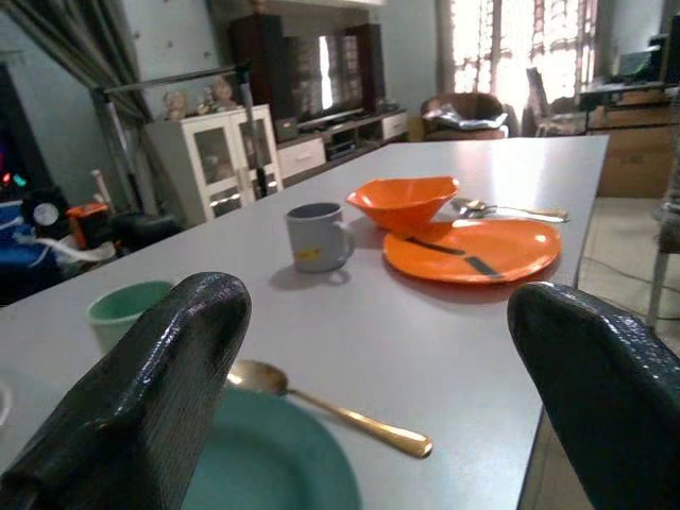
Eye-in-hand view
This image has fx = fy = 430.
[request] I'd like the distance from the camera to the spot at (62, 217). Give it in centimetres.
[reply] 102.3 centimetres
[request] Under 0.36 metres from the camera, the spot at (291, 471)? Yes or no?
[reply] yes
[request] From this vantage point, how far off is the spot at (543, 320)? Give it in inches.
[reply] 3.5 inches
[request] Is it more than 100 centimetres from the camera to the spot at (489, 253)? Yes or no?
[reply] no
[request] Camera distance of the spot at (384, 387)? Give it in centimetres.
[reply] 35.3 centimetres
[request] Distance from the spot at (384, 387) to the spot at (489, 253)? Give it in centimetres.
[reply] 27.9 centimetres
